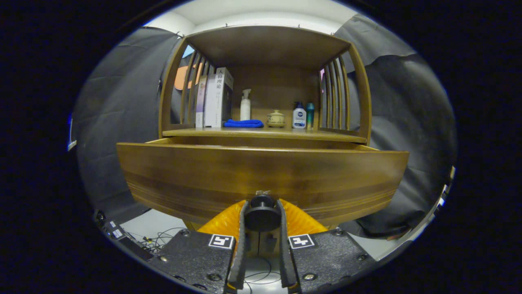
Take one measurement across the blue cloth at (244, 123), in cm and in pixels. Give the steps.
Physical span: about 14.1 cm
Edges: (224, 123), (263, 123)
Apparent span = 263 - 224 = 39 px
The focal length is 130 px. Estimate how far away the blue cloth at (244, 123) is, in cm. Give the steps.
Depth = focal length * physical span / apparent span = 130 * 14.1 / 39 = 47.0 cm
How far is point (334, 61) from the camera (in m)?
0.353
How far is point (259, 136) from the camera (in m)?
0.270
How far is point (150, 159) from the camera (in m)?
0.141
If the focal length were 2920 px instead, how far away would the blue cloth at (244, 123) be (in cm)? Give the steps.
Depth = focal length * physical span / apparent span = 2920 * 14.1 / 39 = 1055.7 cm
